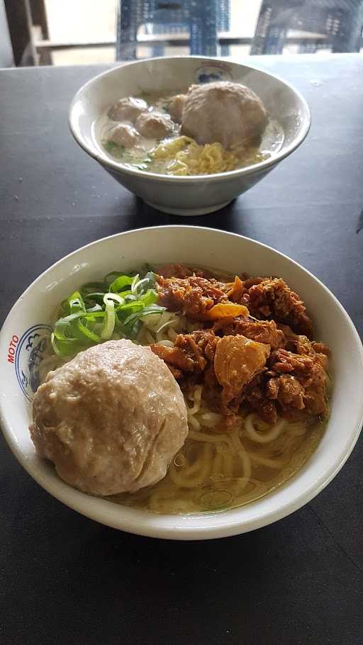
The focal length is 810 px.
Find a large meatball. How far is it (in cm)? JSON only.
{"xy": [110, 419], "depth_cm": 37.5}
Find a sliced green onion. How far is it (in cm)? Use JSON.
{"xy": [105, 312], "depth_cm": 45.3}
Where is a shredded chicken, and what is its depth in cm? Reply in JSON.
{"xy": [245, 344], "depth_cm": 42.6}
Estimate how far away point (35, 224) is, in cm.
58.6
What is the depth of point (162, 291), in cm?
47.2
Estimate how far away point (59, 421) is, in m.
0.377
